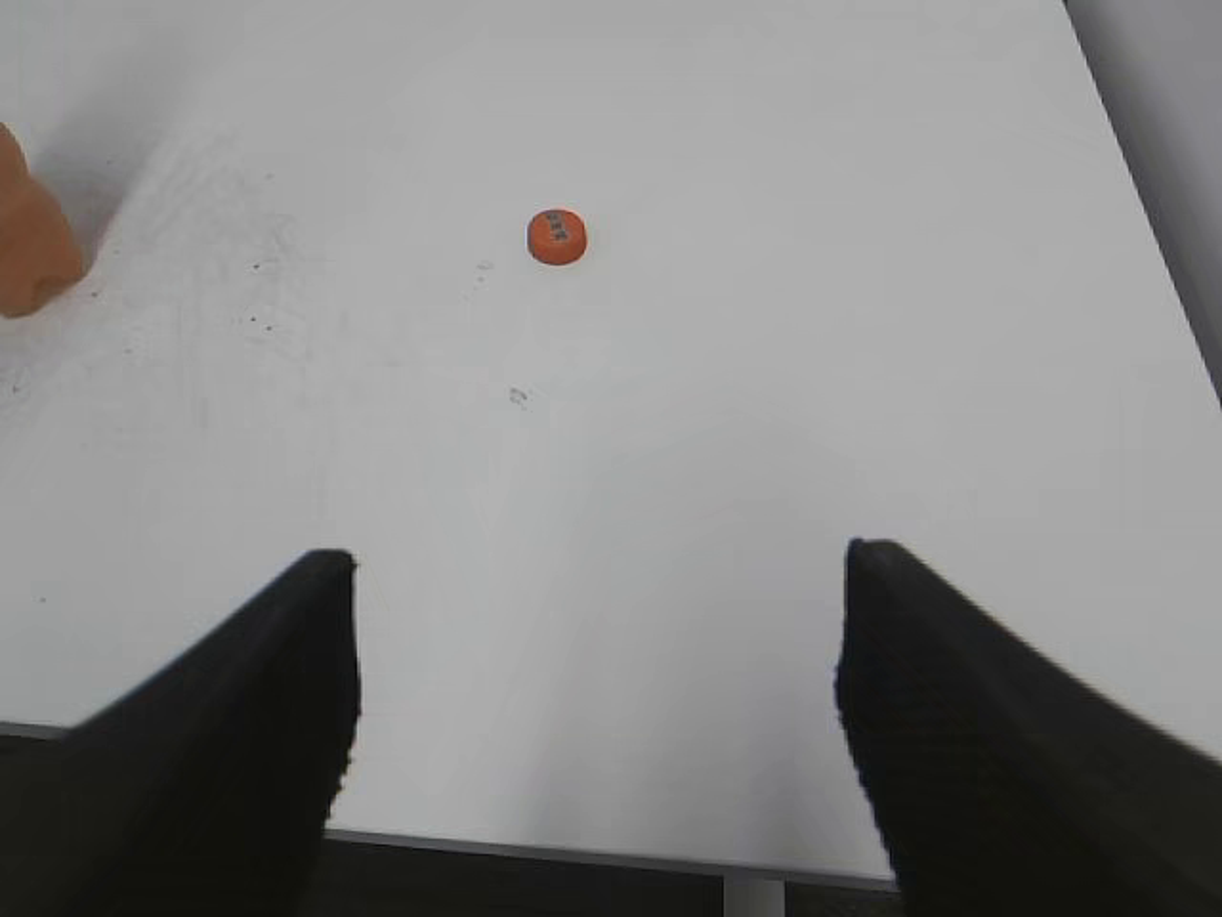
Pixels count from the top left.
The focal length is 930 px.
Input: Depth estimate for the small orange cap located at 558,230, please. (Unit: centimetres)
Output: 46.0 centimetres
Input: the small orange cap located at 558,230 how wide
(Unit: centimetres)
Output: 2.8 centimetres
